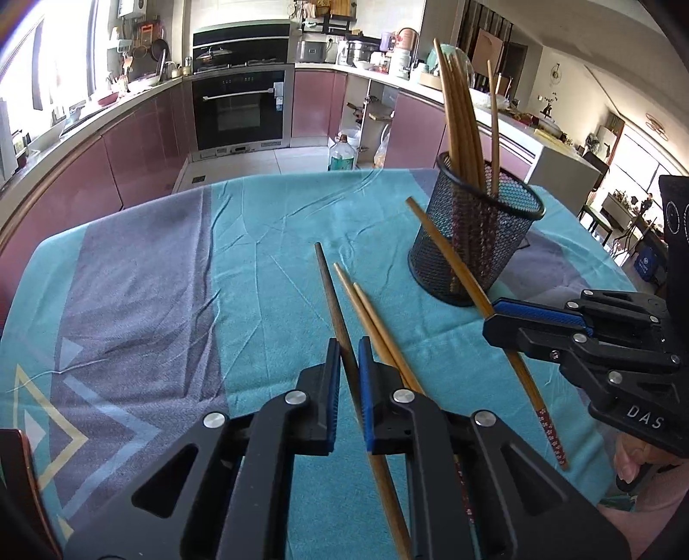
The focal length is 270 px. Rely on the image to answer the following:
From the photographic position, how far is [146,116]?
2.821 feet

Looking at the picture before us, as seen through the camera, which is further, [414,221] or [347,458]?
[414,221]

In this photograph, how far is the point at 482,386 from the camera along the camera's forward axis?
153mm

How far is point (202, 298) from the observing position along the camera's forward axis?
17.2 centimetres

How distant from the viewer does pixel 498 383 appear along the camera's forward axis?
155mm

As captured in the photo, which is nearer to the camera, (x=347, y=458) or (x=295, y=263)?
(x=347, y=458)

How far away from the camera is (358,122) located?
1.576 meters

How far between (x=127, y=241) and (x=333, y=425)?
26.1 cm

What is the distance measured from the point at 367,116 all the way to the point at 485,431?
69.51 inches

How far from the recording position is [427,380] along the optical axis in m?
0.155

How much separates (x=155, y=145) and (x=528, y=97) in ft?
15.450

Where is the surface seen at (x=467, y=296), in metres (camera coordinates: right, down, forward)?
(0.095, 0.014, 0.195)

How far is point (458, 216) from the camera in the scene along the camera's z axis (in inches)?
6.24

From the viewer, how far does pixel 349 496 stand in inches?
4.04

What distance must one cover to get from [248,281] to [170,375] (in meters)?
0.091

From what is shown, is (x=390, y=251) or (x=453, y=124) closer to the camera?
(x=453, y=124)

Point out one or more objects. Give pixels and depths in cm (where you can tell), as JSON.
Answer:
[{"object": "water bottle", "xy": [342, 153]}, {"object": "oven", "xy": [239, 108], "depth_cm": 167.8}, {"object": "dark-tipped wooden chopstick", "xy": [330, 284]}, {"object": "black mesh holder", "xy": [474, 246]}]

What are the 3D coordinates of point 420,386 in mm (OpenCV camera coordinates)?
(45, 67, 150)
